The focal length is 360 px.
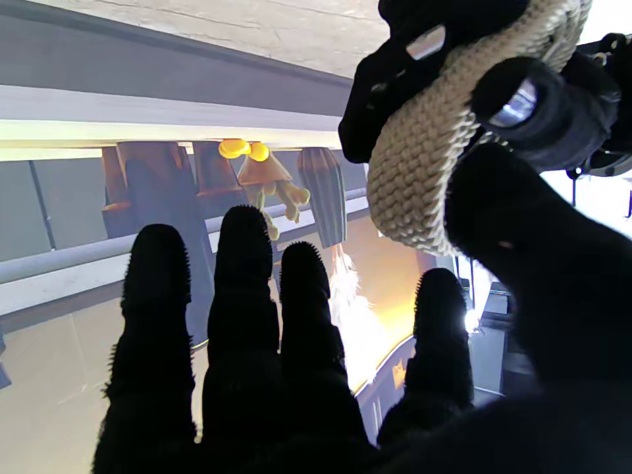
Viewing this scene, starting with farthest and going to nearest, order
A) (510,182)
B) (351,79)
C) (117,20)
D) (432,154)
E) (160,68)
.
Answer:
(351,79)
(160,68)
(117,20)
(432,154)
(510,182)

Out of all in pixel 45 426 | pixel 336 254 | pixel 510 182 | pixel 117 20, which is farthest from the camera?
pixel 336 254

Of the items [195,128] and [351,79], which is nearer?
[195,128]

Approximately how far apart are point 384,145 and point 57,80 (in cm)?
37.6

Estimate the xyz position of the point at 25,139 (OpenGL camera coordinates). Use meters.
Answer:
(-0.269, 0.090, -0.322)

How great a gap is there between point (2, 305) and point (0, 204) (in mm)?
88

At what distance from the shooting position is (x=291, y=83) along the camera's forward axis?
0.651 metres

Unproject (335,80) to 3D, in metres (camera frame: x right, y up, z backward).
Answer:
(0.041, 0.335, -0.772)

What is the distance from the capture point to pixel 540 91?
10.3cm

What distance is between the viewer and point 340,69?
726mm

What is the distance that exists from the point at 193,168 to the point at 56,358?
25.5cm

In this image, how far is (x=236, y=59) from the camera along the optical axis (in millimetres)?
546

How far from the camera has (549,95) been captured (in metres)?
0.104

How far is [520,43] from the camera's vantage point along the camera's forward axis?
0.121 metres

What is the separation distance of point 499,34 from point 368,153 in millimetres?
60

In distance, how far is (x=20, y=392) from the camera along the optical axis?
303mm

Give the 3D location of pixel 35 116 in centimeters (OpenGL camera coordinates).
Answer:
(-26.6, 11.5, -33.0)

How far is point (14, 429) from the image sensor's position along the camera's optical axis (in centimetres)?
29.7

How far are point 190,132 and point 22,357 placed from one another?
11.96 inches

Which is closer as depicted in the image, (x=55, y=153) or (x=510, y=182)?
(x=510, y=182)

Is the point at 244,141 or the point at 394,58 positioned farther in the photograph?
the point at 244,141

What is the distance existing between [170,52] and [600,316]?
52.3 centimetres

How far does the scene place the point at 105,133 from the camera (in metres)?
0.379
